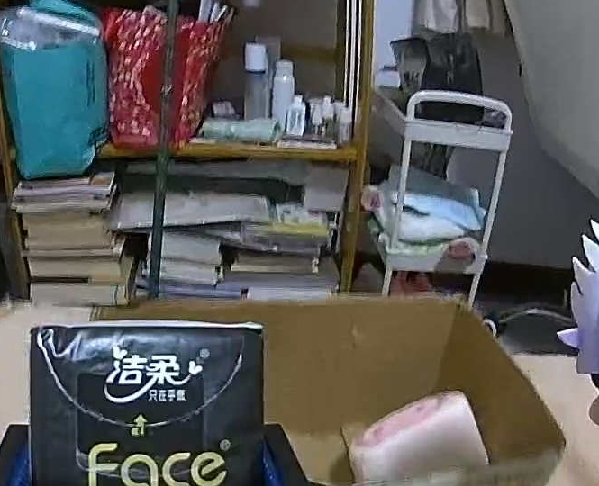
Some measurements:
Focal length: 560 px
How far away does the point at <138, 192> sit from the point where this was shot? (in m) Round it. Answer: Approximately 1.06 meters
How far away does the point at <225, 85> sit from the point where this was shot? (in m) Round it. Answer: Approximately 1.11 meters
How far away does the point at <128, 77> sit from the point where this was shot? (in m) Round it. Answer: Approximately 0.93 meters
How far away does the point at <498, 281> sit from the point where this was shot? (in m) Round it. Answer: Approximately 1.48 meters
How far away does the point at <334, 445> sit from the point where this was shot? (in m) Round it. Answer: Approximately 0.38 meters
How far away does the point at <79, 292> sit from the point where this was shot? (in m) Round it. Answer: Approximately 1.07 meters
